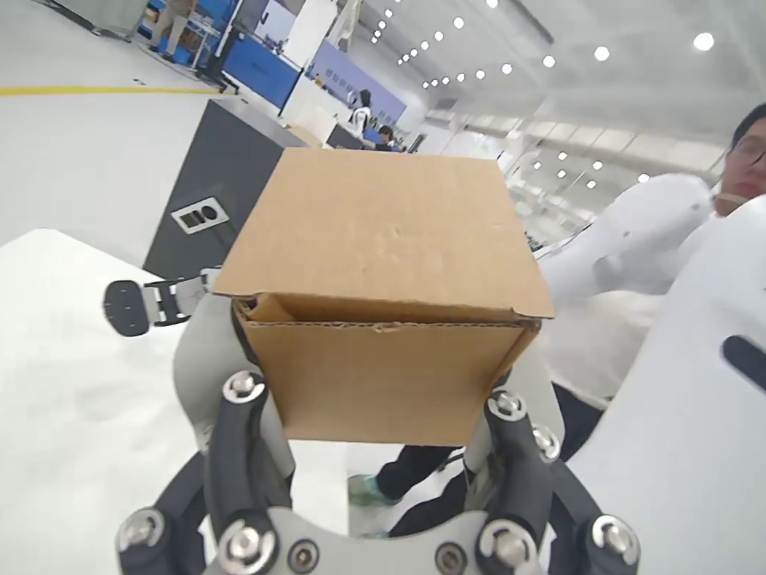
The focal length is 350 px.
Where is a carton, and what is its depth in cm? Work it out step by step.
Position in the image: (382, 278)
Edge pixels: (214, 291), (549, 303)
Apparent size = sqrt((549 - 214)**2 + (303 - 291)**2) = 335 px
True size ~ 8.4 cm
Distance = focal length * true size / apparent size = 350 * 8.4 / 335 = 8.8 cm
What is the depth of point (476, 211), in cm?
11.1
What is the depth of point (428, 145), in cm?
743.9
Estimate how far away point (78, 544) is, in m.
0.299
